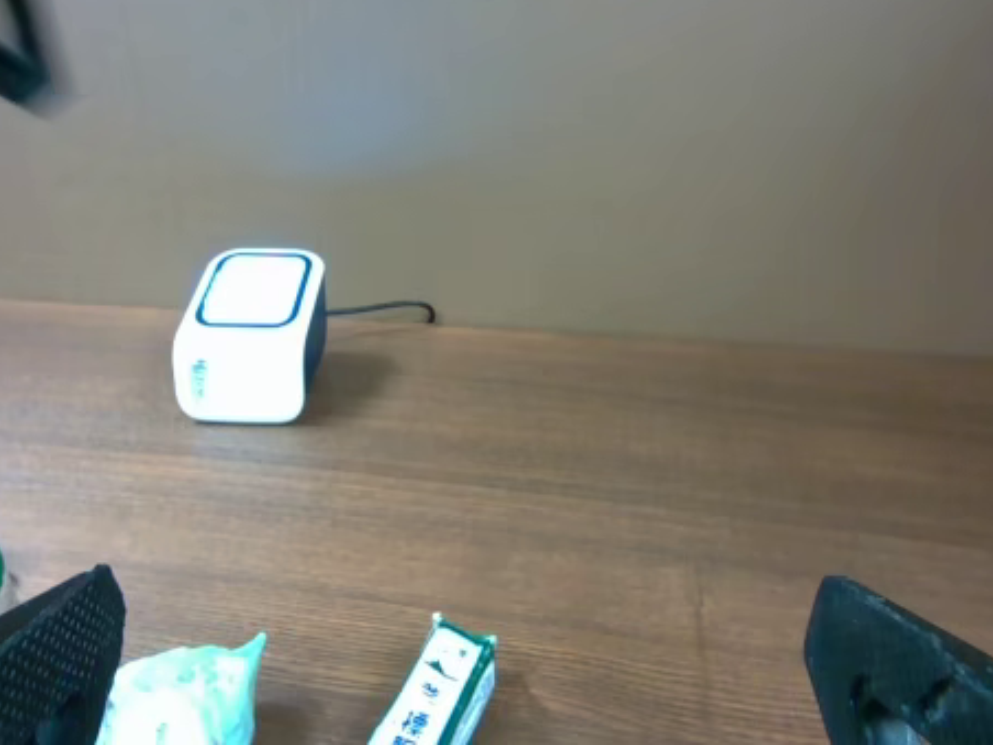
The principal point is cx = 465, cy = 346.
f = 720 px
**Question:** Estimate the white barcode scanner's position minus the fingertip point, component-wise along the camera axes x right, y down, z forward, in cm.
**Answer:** [-14.5, -4.1, 38.5]

